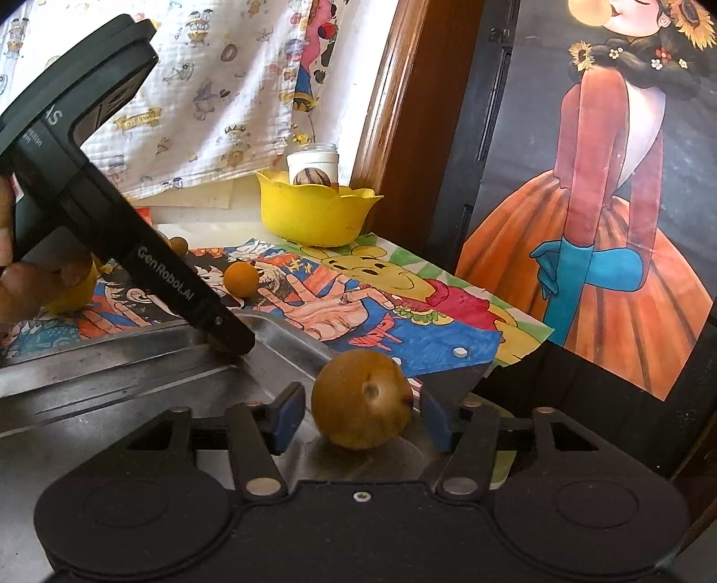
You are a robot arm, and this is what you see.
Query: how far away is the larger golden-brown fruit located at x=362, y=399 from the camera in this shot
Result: About 0.125 meters.
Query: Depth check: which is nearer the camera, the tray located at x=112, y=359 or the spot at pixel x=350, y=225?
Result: The tray located at x=112, y=359.
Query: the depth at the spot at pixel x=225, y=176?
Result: About 0.493 meters.
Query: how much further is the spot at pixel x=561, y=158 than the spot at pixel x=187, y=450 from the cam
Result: About 0.492 meters.
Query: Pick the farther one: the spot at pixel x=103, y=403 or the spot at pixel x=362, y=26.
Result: The spot at pixel x=362, y=26.
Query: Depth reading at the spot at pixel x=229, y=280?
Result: About 0.296 meters.
